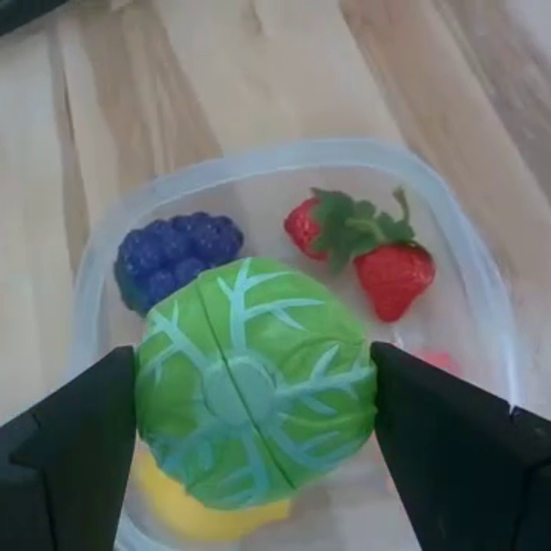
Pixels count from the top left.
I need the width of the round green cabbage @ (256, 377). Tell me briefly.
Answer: For the round green cabbage @ (256, 377), the width is 47 millimetres.
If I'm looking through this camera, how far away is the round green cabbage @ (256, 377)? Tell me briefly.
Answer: In camera coordinates, the round green cabbage @ (256, 377) has a depth of 88 millimetres.
